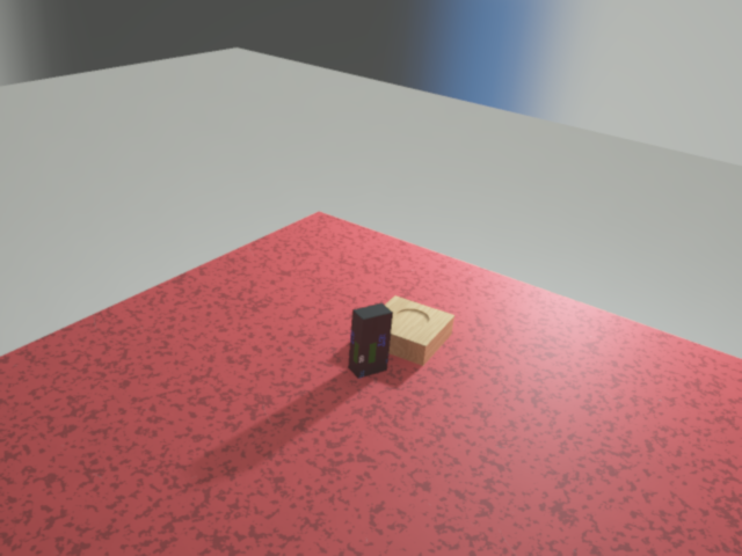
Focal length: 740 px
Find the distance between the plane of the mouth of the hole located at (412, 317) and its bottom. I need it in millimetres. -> 3
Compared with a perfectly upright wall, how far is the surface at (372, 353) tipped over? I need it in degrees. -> 0
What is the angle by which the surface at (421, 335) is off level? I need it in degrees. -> 0
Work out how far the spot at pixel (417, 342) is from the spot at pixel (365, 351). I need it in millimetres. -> 85
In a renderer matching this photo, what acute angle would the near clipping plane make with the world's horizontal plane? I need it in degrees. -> 62
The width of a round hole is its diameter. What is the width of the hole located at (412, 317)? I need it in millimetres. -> 49
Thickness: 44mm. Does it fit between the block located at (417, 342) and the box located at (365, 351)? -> No
